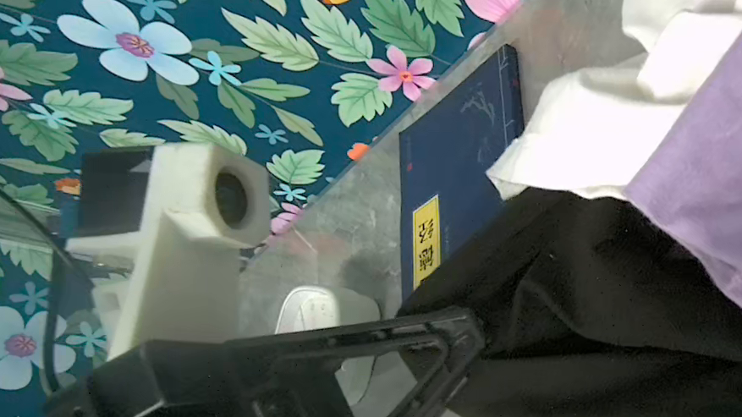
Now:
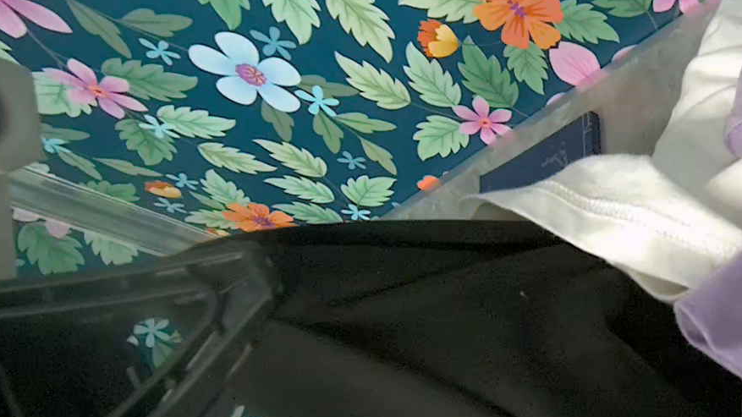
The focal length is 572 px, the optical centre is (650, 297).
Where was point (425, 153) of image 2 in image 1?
[348, 118]
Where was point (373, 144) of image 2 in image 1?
[290, 113]
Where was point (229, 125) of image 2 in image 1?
[127, 107]
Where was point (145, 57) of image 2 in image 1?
[11, 36]
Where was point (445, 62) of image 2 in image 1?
[346, 8]
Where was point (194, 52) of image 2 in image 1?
[63, 23]
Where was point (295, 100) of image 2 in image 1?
[192, 70]
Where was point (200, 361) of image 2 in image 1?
moved
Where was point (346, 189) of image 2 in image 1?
[273, 167]
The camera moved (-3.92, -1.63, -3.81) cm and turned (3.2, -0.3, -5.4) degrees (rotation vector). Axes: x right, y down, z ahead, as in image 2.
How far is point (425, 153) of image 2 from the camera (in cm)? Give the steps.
Match in image 1: (348, 118)
Lens distortion: small, but non-square pixels can throw off triangulation
Depth by eye ≈ 62.3 cm
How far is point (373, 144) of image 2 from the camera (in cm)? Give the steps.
Match in image 1: (290, 113)
Lens distortion: small, but non-square pixels can throw off triangulation
Depth by eye ≈ 61.3 cm
